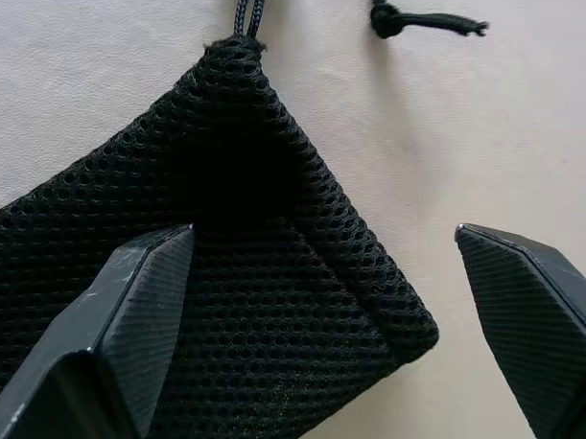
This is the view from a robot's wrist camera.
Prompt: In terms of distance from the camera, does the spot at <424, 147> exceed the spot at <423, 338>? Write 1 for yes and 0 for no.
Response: 1

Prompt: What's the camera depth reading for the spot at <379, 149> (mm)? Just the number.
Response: 138

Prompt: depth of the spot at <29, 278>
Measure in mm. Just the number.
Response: 95

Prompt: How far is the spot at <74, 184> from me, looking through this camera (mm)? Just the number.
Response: 95

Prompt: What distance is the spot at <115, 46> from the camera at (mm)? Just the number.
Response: 105

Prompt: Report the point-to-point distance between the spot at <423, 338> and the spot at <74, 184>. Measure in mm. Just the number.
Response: 105

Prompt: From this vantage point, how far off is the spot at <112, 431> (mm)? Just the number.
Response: 62

